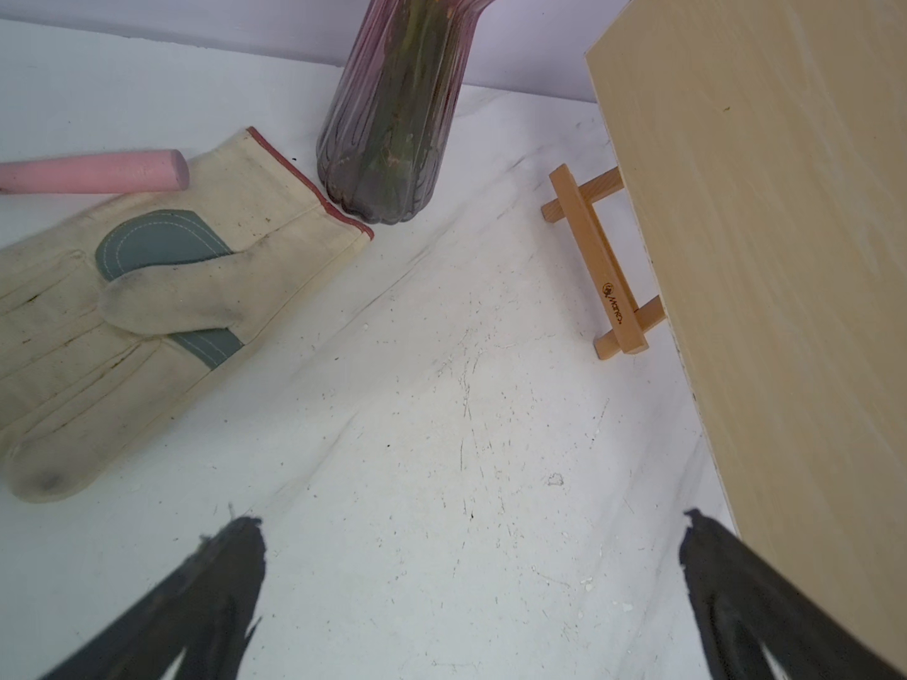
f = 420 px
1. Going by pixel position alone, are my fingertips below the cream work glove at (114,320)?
Yes.
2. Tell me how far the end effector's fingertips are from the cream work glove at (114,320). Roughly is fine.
My estimate: 26 cm.
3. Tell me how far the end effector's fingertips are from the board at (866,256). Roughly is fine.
My estimate: 24 cm.
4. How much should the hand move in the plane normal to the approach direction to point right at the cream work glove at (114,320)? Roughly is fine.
Move the gripper 21 cm to the left and 3 cm down.
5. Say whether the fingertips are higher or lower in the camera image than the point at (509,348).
In the camera image, the fingertips appear lower than the point at (509,348).
